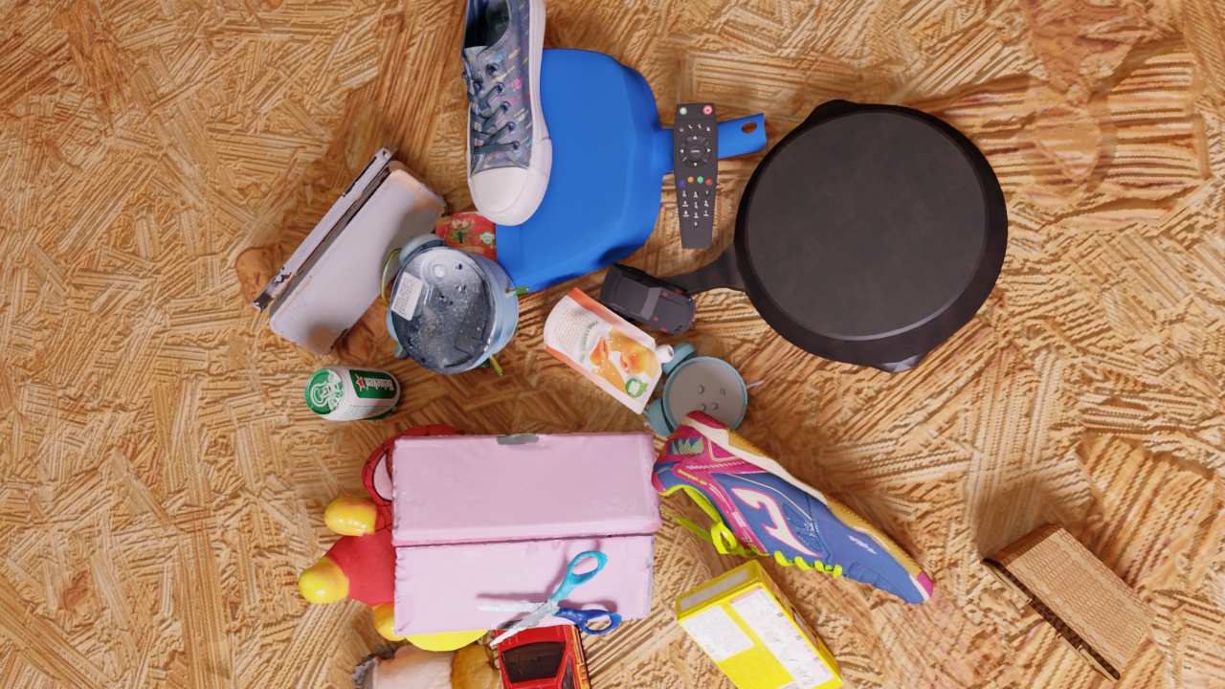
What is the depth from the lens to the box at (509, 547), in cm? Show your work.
Opposite edges: (393, 523), (661, 523)
Physical size parallel to the image plane ≈ 23.2 cm
Apparent size = 661 - 393 = 268 px
Focal length ≈ 880 px
Distance from the camera = focal length · physical size / apparent size = 880 · 23.2 / 268 = 76.2 cm
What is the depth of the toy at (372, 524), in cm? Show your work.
Opposite edges: (427, 424), (427, 650)
Physical size parallel to the image plane ≈ 21.3 cm
Apparent size = 650 - 424 = 226 px
Distance from the camera = focal length · physical size / apparent size = 880 · 21.3 / 226 = 82.9 cm
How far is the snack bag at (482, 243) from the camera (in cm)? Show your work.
Opposite edges: (440, 219), (501, 375)
Physical size parallel to the image plane ≈ 16.5 cm
Apparent size = √((501 - 440)² + (375 - 219)²) = 168 px
Distance from the camera = focal length · physical size / apparent size = 880 · 16.5 / 168 = 86.4 cm
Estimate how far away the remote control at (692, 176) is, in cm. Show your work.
Opposite edges: (695, 103), (695, 249)
Physical size parallel to the image plane ≈ 12.7 cm
Apparent size = 249 - 103 = 146 px
Distance from the camera = focal length · physical size / apparent size = 880 · 12.7 / 146 = 76.5 cm
